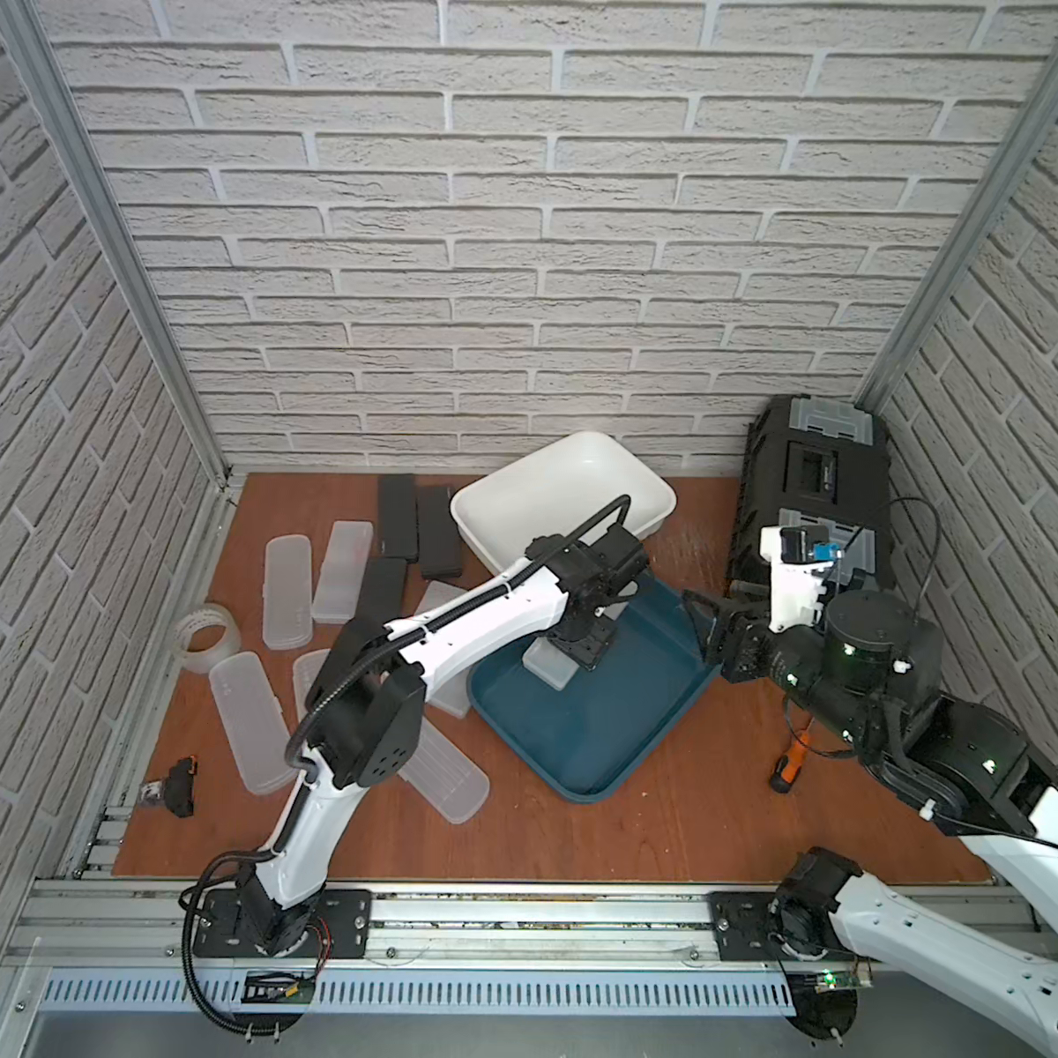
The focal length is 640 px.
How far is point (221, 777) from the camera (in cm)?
85.6
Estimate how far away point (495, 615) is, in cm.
58.6
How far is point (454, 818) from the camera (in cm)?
83.2
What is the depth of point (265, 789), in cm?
84.8
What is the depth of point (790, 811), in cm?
85.0
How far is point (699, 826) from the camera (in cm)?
83.4
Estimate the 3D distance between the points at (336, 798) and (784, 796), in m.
0.612
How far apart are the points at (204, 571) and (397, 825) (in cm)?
56.2
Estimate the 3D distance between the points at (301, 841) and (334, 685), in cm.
17.4
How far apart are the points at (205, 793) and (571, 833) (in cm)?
48.8
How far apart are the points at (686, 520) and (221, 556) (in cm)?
83.0
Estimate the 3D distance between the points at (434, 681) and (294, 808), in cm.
19.9
